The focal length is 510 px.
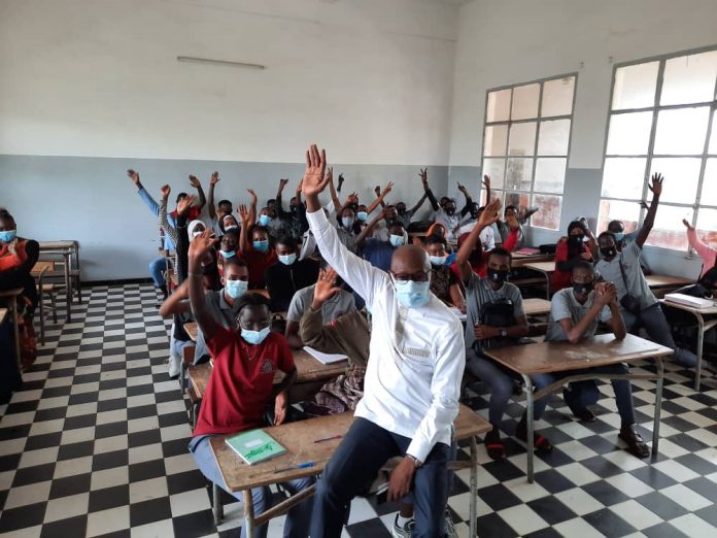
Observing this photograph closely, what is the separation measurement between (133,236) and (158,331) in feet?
9.05

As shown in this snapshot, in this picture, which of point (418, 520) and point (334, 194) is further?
point (334, 194)

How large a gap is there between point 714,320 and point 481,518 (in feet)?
10.3

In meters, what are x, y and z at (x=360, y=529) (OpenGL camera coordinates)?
(0.01, -1.29, -2.53)

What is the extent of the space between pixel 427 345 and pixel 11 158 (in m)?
7.20

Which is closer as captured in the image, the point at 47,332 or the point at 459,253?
the point at 459,253

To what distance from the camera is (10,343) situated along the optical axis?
3.82m

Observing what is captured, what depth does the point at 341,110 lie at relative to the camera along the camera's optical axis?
8797 millimetres

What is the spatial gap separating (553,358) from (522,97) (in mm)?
6148

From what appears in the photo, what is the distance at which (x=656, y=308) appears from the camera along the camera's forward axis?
4652mm

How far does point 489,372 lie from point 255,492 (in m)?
1.79

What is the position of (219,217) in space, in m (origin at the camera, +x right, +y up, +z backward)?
(-1.86, 0.68, -6.84)

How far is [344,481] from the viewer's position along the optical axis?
1.92 metres

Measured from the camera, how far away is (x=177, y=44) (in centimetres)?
751

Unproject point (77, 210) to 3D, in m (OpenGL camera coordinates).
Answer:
(-4.05, 0.84, -7.36)

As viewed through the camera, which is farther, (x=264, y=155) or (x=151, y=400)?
(x=264, y=155)

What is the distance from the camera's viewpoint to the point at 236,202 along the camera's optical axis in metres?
8.33

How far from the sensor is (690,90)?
5.71m

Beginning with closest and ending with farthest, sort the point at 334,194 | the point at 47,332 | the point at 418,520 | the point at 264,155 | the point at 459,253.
the point at 418,520, the point at 459,253, the point at 47,332, the point at 334,194, the point at 264,155

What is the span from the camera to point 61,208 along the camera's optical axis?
23.9ft

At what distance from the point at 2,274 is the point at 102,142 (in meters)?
3.97

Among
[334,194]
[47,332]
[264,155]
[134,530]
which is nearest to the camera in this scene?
[134,530]

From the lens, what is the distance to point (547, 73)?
7.45 m
